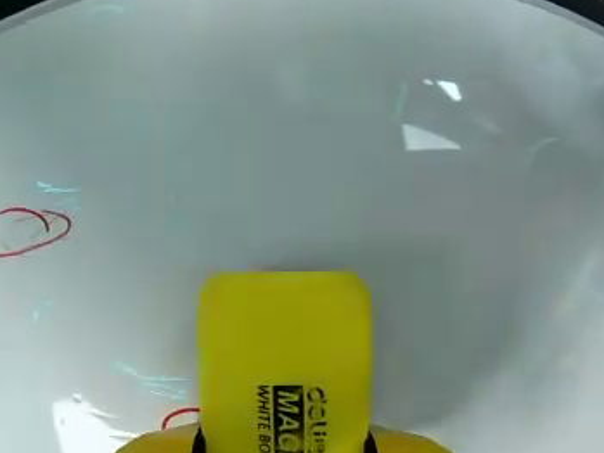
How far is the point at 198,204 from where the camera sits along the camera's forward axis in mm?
131

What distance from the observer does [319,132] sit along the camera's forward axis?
0.467ft

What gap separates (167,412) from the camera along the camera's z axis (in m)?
0.110

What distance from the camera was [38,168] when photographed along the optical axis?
0.423 feet

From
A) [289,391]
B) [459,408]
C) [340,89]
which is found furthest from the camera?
[340,89]

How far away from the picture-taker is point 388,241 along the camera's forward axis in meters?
0.134

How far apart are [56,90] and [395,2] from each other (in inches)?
7.03

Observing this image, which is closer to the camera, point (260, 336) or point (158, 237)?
point (260, 336)

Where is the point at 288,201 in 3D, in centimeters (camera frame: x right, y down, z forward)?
(-0.5, -0.9, 13.4)

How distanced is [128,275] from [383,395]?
10.3 cm

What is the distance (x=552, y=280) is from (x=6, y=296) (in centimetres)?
24.1

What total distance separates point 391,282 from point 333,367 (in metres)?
0.047

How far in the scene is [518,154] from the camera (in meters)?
0.151

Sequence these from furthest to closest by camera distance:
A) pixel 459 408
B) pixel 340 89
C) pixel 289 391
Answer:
pixel 340 89
pixel 459 408
pixel 289 391

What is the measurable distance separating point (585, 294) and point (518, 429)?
0.074 metres

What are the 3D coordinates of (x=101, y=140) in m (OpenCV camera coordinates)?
(-0.083, -0.038, 0.134)

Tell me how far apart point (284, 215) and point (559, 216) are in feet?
0.436

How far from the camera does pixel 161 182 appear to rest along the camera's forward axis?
0.132 metres

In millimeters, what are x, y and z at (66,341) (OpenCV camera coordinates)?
(-90, 41, 113)

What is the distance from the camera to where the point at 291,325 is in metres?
0.098

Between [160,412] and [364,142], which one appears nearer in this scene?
[160,412]

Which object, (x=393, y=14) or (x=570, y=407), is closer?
(x=570, y=407)

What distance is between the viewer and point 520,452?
0.117 meters
